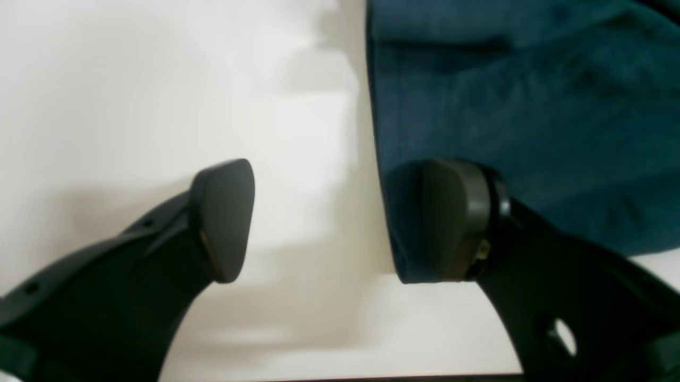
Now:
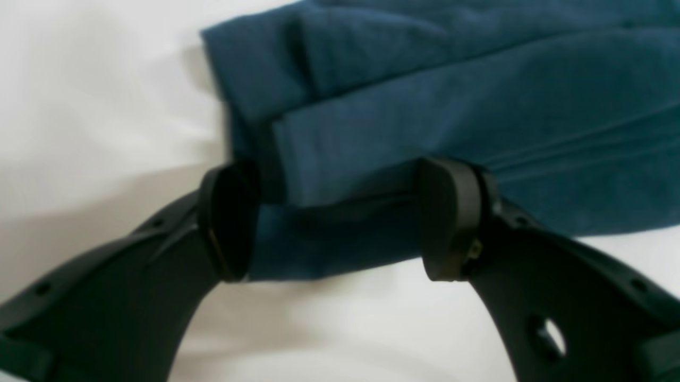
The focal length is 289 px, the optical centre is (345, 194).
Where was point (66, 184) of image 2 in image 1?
[143, 97]
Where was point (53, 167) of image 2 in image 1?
[132, 83]
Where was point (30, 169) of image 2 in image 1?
[116, 87]
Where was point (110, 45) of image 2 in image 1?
out of view
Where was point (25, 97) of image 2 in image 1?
[106, 24]
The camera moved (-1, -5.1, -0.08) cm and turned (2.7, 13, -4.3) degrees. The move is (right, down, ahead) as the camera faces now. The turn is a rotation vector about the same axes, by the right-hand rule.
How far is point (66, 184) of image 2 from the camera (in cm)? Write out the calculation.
In image 1: (143, 97)
Lens distortion: small
Corrected for the turn = (143, 97) rotated by (-2.7, -13, 4.3) degrees = (40, 72)
Shift in y = 72 - 184 = -112 px
Pixels from centre = 72 - 194 = -122 px
Depth = (focal length · move down - pixels from centre · move ahead) / shift = (289 · (-5.1) - (-122) · (-0.08)) / (-112) = (-1473.9 - 9.76) / (-112) = -1483.66 / (-112) = 13.2 cm
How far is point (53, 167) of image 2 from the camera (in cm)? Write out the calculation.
In image 1: (132, 83)
Lens distortion: small
Corrected for the turn = (132, 83) rotated by (-2.7, -13, 4.3) degrees = (26, 54)
Shift in y = 54 - 167 = -113 px
Pixels from centre = 54 - 194 = -140 px
Depth = (focal length · move down - pixels from centre · move ahead) / shift = (289 · (-5.1) - (-140) · (-0.08)) / (-113) = (-1473.9 - 11.2) / (-113) = -1485.1 / (-113) = 13.1 cm
